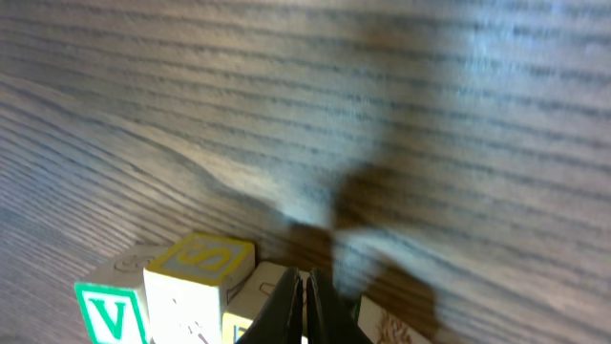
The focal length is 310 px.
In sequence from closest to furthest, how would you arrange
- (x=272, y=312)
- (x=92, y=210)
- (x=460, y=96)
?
(x=272, y=312) → (x=460, y=96) → (x=92, y=210)

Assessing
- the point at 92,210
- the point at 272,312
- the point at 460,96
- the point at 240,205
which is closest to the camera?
the point at 272,312

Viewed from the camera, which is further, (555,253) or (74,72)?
(74,72)

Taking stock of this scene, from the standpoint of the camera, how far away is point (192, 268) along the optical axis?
0.346 ft

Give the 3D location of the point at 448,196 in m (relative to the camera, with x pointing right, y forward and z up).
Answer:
(0.046, 0.098, -0.008)

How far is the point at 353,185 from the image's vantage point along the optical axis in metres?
0.105

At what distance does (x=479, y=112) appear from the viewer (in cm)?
8.9

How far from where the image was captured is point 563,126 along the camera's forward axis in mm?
84

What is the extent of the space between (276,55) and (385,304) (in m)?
0.096

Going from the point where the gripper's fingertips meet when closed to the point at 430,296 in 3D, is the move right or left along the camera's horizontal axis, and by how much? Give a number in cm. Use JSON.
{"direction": "right", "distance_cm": 4.5}

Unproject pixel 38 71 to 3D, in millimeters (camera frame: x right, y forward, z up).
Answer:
(-113, 131, 42)

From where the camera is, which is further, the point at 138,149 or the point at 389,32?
the point at 138,149

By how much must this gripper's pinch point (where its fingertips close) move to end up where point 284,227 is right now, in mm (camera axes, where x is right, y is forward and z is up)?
(-7, 23, 13)

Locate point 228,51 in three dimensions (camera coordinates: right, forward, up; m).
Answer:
(-0.025, 0.105, 0.040)

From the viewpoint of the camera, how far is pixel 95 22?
4.58 inches

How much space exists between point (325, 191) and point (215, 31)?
0.217 feet

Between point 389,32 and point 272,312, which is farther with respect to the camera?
point 389,32

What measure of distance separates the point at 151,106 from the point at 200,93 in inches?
0.90

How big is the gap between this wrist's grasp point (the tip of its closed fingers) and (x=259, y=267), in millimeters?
31

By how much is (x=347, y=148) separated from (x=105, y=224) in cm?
12.0

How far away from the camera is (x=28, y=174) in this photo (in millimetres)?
151

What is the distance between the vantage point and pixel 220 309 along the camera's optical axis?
0.100 metres

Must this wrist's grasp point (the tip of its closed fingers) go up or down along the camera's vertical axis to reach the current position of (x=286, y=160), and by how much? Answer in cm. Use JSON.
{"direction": "up", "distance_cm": 3.9}

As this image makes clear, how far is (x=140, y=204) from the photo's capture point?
135 mm

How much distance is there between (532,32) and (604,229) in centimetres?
6.0

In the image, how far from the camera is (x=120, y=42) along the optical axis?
0.380 feet
